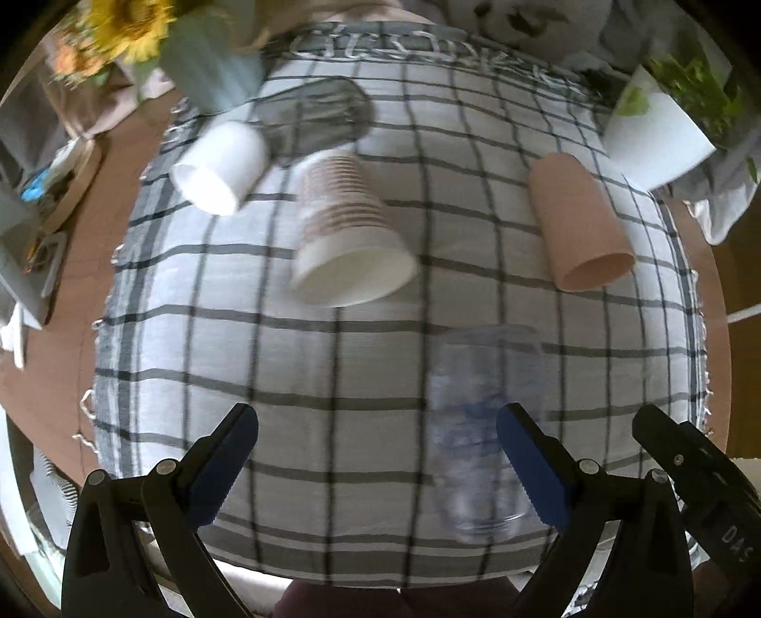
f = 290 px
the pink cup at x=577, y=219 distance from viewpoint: 16.4cm
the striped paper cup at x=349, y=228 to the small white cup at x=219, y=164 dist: 12.3cm
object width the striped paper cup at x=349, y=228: 5.8cm
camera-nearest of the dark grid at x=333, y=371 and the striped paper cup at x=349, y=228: the striped paper cup
